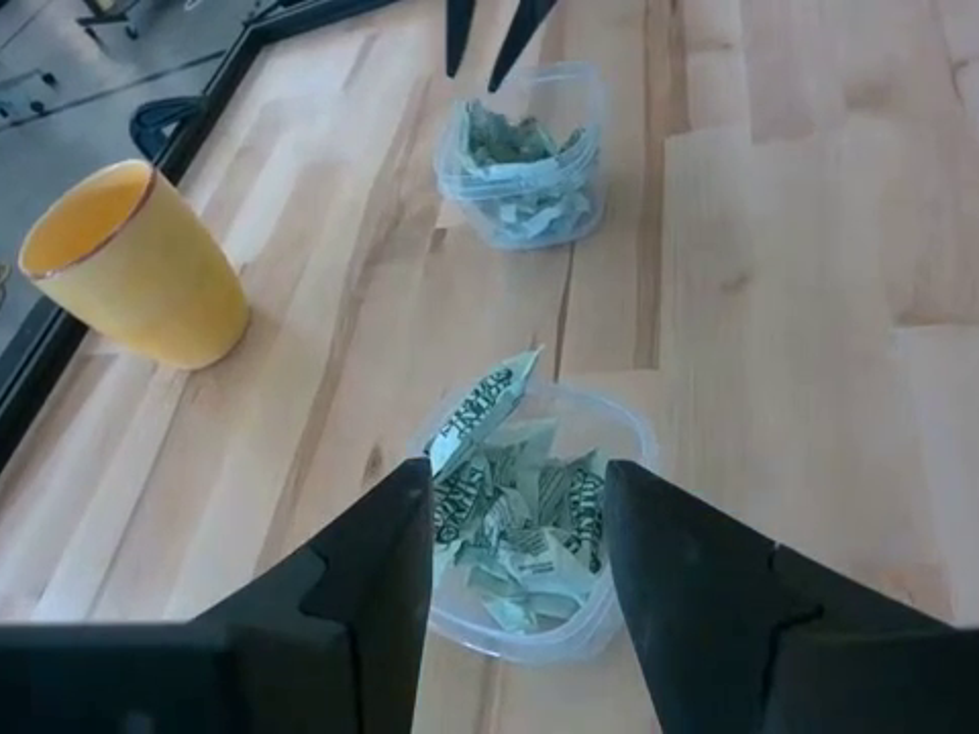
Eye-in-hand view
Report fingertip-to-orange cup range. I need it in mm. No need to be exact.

approx 286mm

